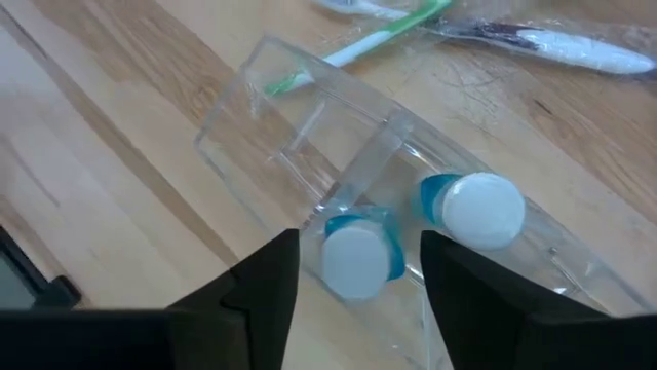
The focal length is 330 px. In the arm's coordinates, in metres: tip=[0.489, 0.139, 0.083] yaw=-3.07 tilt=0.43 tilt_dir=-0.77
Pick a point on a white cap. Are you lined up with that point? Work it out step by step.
White cap: pixel (354, 248)
Going straight down, the gripper lands at: (360, 243)
Offset right in the picture ≈ -0.001 m
Offset up in the picture ≈ 0.000 m
Picture right, in the arm's axes = (cos(yaw), sin(yaw)) = (cos(-3.07), sin(-3.07)) = (-0.997, -0.072)
Picture up, in the arm's axes = (-sin(yaw), cos(yaw)) = (0.072, -0.997)
Move = offset right * picture right + offset up * picture up = -0.001 * (-0.997, -0.072) + 0.000 * (0.072, -0.997) = (0.001, 0.000) m
Goal = tip + move = (0.489, 0.139) + (0.001, 0.000) = (0.490, 0.139) m
Length of the move = sqrt(0.001^2 + 0.000^2) = 0.001 m
Lined up (within 0.02 m)? 0.001 < 0.02, so yes
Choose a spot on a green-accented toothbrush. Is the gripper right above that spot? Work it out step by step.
Green-accented toothbrush: pixel (343, 57)
Going straight down, the gripper lands at: (360, 243)
Offset right in the picture ≈ -0.029 m
Offset up in the picture ≈ 0.090 m
Picture right, in the arm's axes = (cos(yaw), sin(yaw)) = (cos(-3.07), sin(-3.07)) = (-0.997, -0.072)
Picture up, in the arm's axes = (-sin(yaw), cos(yaw)) = (0.072, -0.997)
Move = offset right * picture right + offset up * picture up = -0.029 * (-0.997, -0.072) + 0.090 * (0.072, -0.997) = (0.035, -0.088) m
Goal = tip + move = (0.489, 0.139) + (0.035, -0.088) = (0.524, 0.051) m
Length of the move = sqrt(0.035^2 + (-0.088)^2) = 0.095 m
Lined up (within 0.02 m)? 0.095 >= 0.02, so no
